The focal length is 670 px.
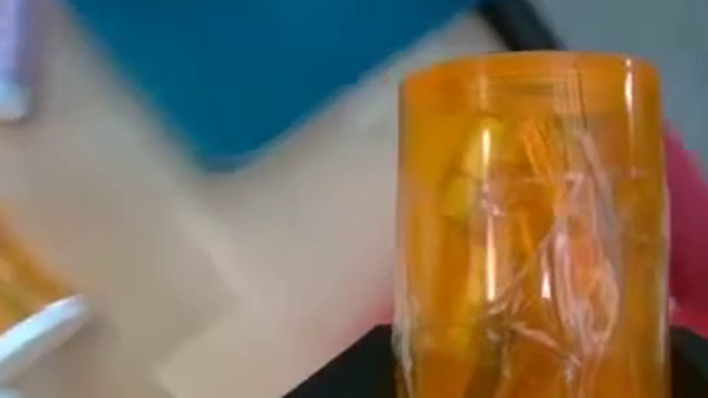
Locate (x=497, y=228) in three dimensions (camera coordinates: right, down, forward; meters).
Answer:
(0.019, 0.004, 0.084)

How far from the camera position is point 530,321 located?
8.1 centimetres

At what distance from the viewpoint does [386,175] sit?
0.334 metres

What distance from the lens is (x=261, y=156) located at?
0.319m

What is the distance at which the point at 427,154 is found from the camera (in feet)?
0.302

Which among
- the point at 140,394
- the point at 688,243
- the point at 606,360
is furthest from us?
the point at 688,243

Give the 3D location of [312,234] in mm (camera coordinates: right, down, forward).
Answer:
(-18, 17, 316)

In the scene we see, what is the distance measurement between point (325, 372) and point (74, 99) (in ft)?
0.825

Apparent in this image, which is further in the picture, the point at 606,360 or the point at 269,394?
the point at 269,394

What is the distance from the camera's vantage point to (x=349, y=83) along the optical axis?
1.109 feet

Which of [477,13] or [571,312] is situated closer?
[571,312]

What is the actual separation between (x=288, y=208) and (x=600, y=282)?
0.243 metres

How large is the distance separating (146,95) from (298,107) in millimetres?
66

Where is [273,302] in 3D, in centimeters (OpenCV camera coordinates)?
(-3.5, 4.7, 30.4)

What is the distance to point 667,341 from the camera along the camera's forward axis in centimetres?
8.7

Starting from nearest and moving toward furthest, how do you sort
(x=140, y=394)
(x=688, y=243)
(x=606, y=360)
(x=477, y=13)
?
(x=606, y=360)
(x=140, y=394)
(x=688, y=243)
(x=477, y=13)

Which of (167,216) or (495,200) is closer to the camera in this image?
(495,200)

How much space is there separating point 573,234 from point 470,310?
17mm

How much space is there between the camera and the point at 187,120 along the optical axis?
31.0cm

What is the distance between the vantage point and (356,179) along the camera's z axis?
0.329 metres

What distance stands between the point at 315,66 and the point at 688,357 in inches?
10.75

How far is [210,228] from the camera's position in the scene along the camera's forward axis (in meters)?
0.305

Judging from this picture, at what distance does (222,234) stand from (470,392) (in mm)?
235
